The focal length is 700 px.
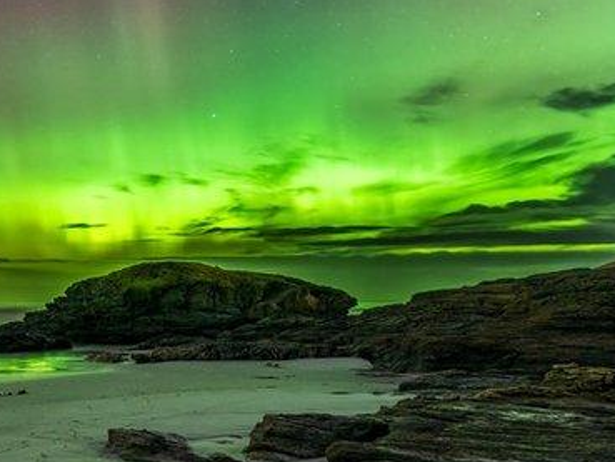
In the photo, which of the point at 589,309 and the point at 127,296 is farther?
the point at 127,296

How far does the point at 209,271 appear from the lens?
6407 centimetres

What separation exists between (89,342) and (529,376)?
137 feet

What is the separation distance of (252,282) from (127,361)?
24.8 m

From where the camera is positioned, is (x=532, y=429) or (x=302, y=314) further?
(x=302, y=314)

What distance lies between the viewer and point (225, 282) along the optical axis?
62808mm

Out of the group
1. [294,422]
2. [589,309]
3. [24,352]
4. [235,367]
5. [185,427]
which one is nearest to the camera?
[294,422]

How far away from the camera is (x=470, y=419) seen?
13.3 meters

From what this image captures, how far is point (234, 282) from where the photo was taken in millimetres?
63433

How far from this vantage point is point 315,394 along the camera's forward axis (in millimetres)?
23223

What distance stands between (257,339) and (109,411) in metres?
25.3

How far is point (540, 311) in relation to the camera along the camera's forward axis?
30480 millimetres

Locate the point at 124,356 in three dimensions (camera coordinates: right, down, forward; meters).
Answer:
(-11.48, 7.78, 42.36)

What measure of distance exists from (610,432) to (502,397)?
10.7 feet

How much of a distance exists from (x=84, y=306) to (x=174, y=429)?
144 ft

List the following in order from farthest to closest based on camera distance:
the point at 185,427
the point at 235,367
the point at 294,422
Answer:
the point at 235,367 > the point at 185,427 > the point at 294,422

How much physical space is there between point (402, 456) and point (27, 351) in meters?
44.3

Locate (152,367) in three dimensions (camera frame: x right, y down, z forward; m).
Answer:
(-8.12, 7.03, 35.48)

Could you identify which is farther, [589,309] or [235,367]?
[235,367]

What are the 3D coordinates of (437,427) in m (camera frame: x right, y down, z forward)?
(1.94, 3.26, 12.84)

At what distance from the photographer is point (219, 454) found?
43.7 ft

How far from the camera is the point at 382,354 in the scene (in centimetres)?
3223

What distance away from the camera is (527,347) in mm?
25489
